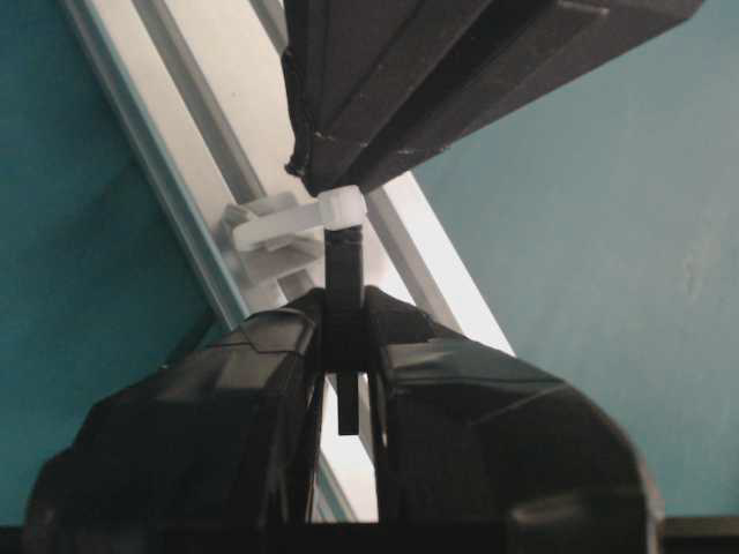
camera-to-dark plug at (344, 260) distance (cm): 15.1
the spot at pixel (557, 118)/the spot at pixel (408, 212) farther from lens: spot at pixel (557, 118)
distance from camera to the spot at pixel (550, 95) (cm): 24.9
